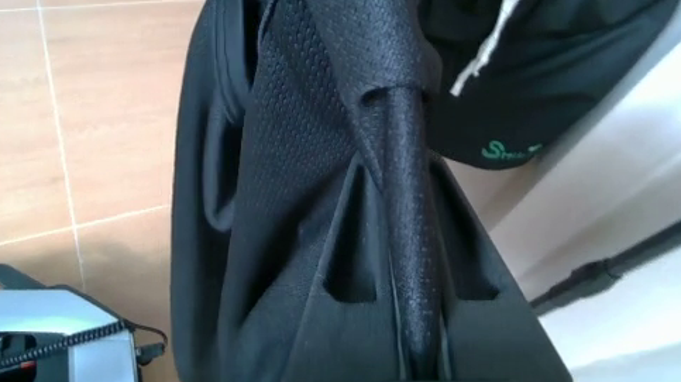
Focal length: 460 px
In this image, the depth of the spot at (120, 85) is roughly 55.2 inches.
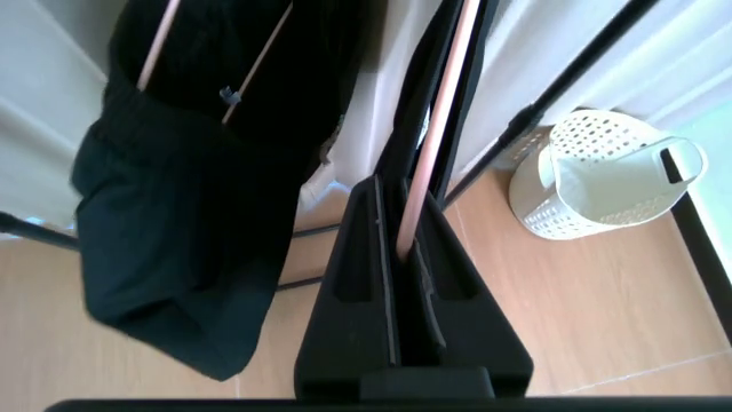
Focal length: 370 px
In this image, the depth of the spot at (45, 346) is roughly 45.6 inches.
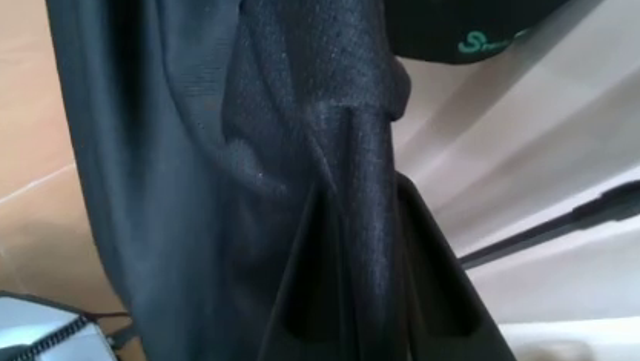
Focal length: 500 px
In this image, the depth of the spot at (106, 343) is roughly 31.3 inches.
